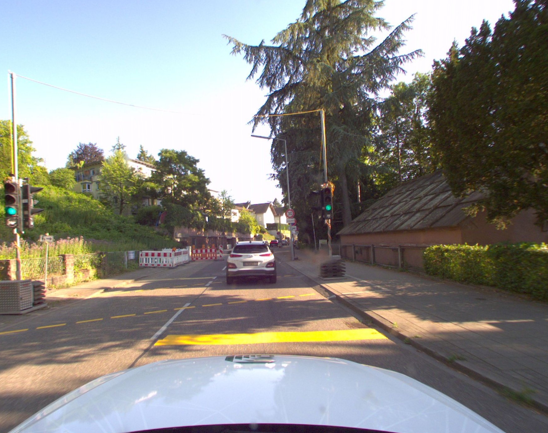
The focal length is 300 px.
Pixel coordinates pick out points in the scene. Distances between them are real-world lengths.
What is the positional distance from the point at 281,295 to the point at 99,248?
1091 centimetres

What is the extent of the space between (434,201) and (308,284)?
7.60 m

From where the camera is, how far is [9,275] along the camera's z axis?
8.22 metres

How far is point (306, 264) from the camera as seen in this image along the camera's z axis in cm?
1732

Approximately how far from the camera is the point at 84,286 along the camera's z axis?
10985 millimetres

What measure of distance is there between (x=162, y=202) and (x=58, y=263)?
32.1 meters

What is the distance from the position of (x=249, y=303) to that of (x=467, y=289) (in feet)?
17.8

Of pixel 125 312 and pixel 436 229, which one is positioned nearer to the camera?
pixel 125 312

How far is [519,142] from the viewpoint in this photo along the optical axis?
621cm

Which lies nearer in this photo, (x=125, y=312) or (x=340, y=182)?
(x=125, y=312)

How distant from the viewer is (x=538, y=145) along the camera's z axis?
642 centimetres

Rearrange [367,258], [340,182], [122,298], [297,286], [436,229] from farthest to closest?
[340,182] → [367,258] → [436,229] → [297,286] → [122,298]

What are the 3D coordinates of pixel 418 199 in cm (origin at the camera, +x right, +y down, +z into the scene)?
(713, -77, 1604)

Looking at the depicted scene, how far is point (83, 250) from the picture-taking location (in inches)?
521

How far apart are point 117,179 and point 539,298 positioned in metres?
42.9

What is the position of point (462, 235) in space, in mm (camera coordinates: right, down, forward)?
(6232, 678, 10759)

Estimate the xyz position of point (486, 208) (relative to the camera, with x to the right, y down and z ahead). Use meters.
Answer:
(5.19, -0.15, 8.08)

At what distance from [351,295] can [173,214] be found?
104 feet

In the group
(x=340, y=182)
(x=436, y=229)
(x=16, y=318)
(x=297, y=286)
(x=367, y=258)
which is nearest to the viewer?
(x=16, y=318)

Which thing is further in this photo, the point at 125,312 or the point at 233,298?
the point at 233,298

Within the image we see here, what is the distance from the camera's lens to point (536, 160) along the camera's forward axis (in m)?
7.03

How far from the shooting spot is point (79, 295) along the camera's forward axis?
9118mm

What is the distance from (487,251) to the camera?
7.36 metres
